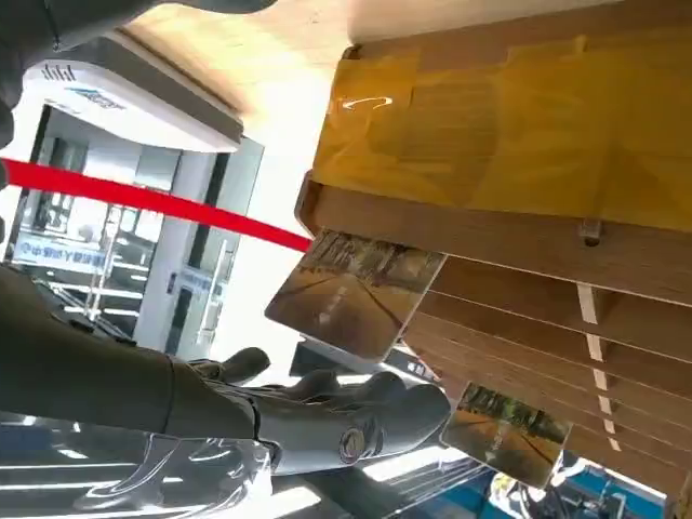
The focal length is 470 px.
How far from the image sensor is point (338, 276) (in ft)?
0.529

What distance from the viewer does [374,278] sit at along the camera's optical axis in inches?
6.04

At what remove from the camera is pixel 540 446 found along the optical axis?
0.732ft

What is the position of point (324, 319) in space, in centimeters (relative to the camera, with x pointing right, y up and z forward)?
(-0.7, -2.0, 15.3)

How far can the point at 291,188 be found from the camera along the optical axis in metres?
3.943

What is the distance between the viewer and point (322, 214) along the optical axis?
0.181 metres

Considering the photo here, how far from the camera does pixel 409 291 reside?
0.143 metres

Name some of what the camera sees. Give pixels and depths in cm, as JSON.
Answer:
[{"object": "picture card", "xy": [355, 292], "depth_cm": 15.3}]

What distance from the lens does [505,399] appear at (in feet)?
0.797

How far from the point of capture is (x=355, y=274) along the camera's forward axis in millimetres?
158
